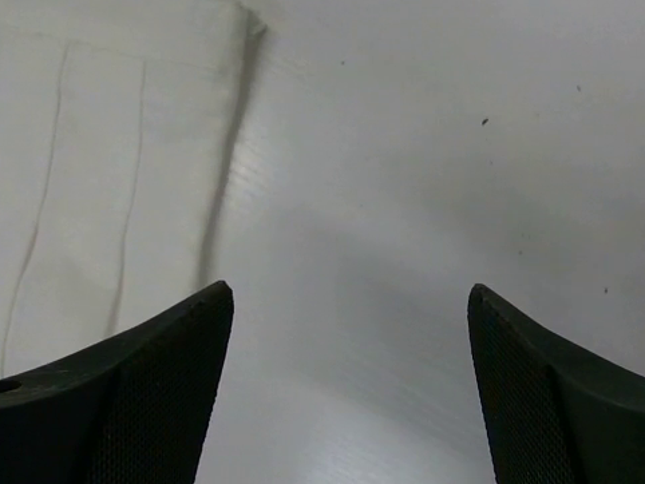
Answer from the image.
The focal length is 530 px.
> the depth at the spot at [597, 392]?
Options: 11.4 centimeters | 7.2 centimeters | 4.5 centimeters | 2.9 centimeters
7.2 centimeters
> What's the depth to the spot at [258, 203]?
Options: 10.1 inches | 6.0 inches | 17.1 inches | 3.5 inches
10.1 inches
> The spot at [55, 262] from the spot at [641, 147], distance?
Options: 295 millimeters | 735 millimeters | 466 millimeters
295 millimeters
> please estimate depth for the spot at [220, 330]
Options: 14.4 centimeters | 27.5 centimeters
14.4 centimeters
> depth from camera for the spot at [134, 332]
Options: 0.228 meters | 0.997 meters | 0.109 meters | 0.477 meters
0.109 meters
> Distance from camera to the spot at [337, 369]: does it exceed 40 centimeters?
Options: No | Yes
No
